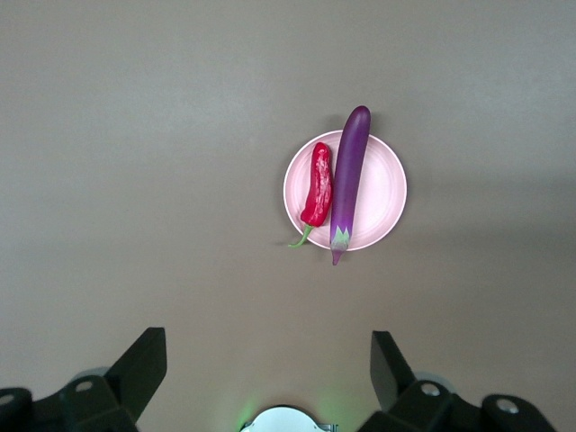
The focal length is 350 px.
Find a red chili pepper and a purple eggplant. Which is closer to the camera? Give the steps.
Red chili pepper: at (319, 200), depth ≈ 55.7 cm
Purple eggplant: at (356, 128), depth ≈ 50.1 cm
Comparison: 50.1 < 55.7
Closer to the camera: purple eggplant
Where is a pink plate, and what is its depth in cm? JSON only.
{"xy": [381, 202], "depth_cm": 58.4}
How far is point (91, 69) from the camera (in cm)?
58.1
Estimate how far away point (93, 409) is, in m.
0.093
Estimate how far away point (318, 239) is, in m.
0.595
